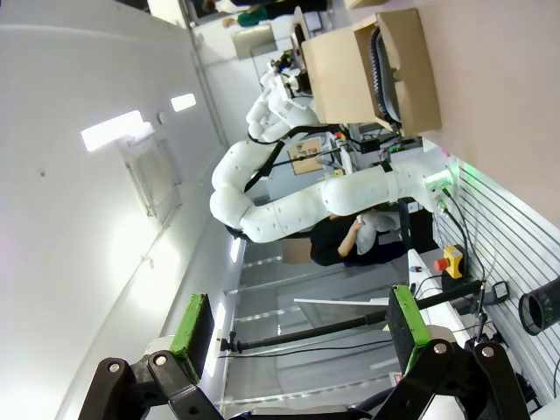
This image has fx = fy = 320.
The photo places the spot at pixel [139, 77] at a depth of 10 feet.
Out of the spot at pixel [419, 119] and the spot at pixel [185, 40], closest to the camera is the spot at pixel [419, 119].
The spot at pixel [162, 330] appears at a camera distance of 8 feet.
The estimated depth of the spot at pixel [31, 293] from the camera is 4 feet.
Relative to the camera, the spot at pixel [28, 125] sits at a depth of 5 feet.
